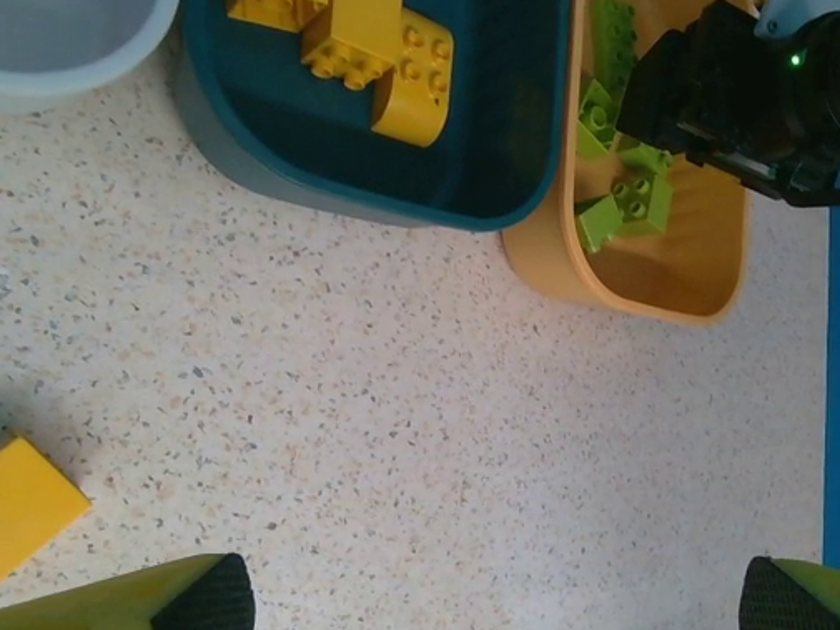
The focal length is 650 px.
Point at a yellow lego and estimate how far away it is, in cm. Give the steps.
Location: (411, 100)
Edges: (398, 139), (437, 24)
Size in pixels = √((437 − 398)² + (139 − 24)²) = 121 px
True size ≈ 5.9 cm
Depth = focal length × true size ÷ size in pixels = 650 × 5.9 ÷ 121 = 31.7 cm
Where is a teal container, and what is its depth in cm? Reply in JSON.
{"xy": [281, 130], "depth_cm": 28.2}
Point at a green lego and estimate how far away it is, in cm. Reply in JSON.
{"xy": [611, 14], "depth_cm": 40.6}
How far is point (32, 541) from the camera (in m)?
0.20
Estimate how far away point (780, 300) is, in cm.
56.9
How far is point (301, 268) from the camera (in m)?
0.29
